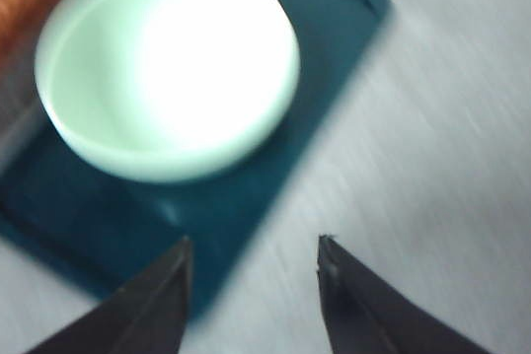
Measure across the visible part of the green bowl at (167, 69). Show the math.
Physical span: about 13.1 cm
Edges: (53, 122), (281, 8)
Span in the image = sqrt((281 - 53)^2 + (122 - 8)^2) = 255 px
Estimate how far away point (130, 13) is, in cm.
26.8
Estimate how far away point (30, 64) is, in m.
0.315
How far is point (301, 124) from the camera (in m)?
0.277
